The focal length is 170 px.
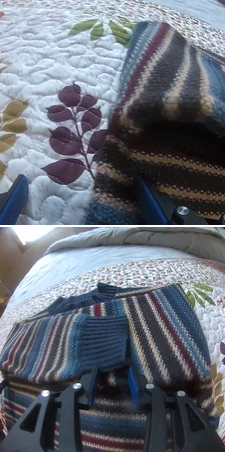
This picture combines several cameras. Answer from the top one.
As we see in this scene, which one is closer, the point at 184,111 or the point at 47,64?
the point at 184,111

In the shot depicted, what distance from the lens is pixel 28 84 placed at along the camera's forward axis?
155 millimetres

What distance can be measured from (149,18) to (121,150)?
0.269 metres

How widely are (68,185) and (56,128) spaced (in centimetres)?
4.7

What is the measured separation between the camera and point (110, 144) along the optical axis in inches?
5.13

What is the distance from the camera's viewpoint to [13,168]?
0.364 feet

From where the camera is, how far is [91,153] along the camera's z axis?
0.133 metres

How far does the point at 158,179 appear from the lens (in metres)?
0.122

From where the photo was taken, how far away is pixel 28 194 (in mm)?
103

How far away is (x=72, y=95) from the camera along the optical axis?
6.17 inches

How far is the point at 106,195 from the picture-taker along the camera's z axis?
0.110m

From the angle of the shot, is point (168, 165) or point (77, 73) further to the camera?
point (77, 73)

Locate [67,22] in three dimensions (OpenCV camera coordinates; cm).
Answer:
(-6.1, -13.5, 22.7)

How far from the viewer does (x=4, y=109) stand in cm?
13.6

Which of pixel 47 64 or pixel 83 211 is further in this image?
pixel 47 64

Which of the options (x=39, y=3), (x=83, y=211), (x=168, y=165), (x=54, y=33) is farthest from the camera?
(x=39, y=3)

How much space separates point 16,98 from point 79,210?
0.113 metres

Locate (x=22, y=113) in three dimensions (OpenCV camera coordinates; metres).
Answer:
(-0.078, 0.000, 0.137)

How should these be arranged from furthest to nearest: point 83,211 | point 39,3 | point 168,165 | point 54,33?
point 39,3 → point 54,33 → point 168,165 → point 83,211

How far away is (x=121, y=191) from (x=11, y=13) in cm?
32.2

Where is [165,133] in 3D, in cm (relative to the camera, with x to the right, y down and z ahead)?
(4.4, 1.7, 14.0)

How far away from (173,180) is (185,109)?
55 mm

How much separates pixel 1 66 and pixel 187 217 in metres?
0.216
